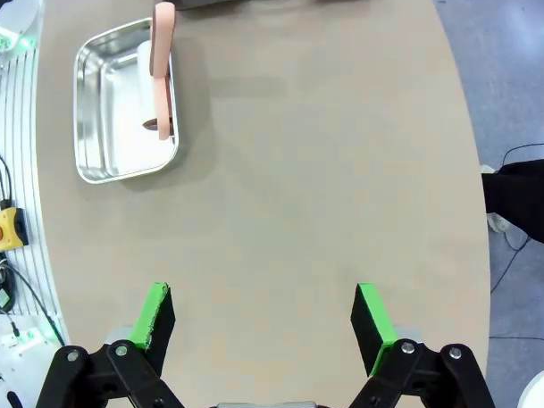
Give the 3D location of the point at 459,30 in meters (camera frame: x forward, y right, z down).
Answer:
(1.172, 0.870, -0.808)

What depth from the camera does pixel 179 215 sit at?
370 millimetres

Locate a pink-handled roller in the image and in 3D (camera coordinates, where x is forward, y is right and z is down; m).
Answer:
(163,64), at (0.266, -0.098, -0.128)

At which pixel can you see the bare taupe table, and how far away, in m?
(322, 150), 0.362 m

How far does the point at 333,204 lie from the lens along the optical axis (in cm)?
36.2

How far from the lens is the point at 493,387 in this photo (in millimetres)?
1185

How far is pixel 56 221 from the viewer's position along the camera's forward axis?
37.8 cm

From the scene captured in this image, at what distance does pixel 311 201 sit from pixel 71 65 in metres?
0.389

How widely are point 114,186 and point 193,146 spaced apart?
0.374 ft

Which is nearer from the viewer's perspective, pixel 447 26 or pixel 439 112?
pixel 439 112

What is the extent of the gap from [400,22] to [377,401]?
42.9 centimetres

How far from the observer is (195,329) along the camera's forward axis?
371 mm

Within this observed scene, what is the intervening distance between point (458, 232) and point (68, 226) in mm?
507

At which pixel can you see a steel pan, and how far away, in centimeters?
(109, 106), 37.0 centimeters

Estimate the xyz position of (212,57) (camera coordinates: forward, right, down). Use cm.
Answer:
(36.6, -7.3, -18.0)

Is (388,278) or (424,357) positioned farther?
(388,278)

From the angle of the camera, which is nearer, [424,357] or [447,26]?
[424,357]

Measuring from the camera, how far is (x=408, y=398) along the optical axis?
360 millimetres

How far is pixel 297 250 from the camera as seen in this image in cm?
36.4

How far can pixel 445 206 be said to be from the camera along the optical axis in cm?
35.6
